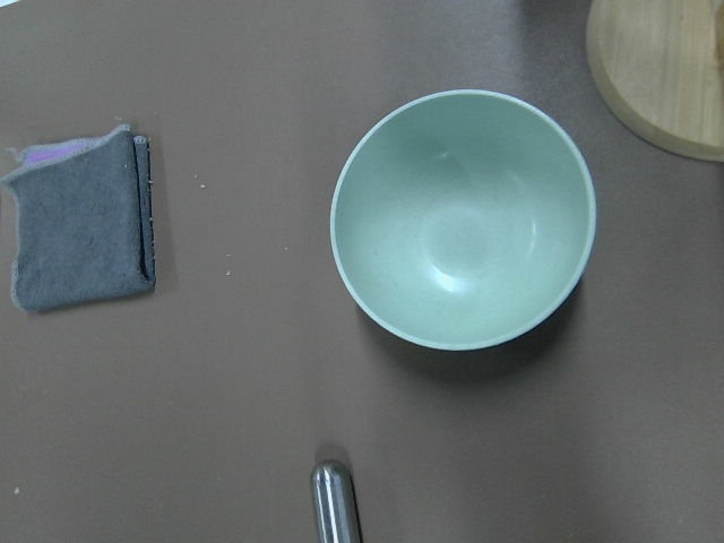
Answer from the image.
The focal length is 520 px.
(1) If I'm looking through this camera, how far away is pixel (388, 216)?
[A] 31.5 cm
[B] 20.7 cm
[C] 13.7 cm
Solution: [A] 31.5 cm
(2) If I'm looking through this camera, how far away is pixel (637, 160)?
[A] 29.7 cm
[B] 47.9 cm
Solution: [A] 29.7 cm
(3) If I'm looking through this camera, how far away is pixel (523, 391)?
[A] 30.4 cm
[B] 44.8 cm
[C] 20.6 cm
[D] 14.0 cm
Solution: [A] 30.4 cm
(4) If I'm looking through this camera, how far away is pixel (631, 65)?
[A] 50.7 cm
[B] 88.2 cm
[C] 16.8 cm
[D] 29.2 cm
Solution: [D] 29.2 cm
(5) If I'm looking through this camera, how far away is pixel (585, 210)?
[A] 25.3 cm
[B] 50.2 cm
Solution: [A] 25.3 cm
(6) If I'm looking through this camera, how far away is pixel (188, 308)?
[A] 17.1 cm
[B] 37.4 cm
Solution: [B] 37.4 cm
